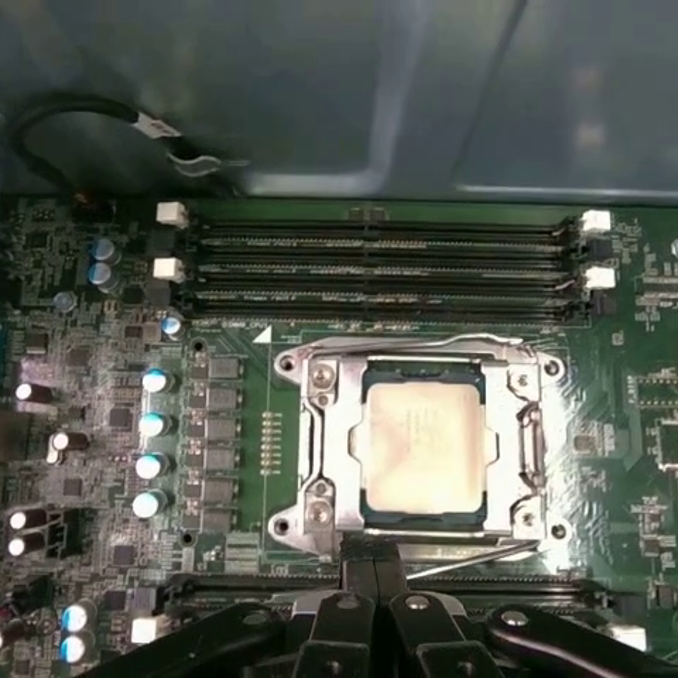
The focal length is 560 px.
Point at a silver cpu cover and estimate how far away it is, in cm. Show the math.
Location: (425, 445)
Edges: (302, 447), (543, 441)
Span in pixels = sqrt((543 - 302)^2 + (447 - 441)^2) = 241 px
True span: about 8.2 cm
Depth = focal length * true span / span in pixels = 560 * 8.2 / 241 = 19.1 cm
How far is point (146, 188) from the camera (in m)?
0.206
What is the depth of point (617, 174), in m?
0.192
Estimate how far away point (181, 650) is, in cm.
9.5
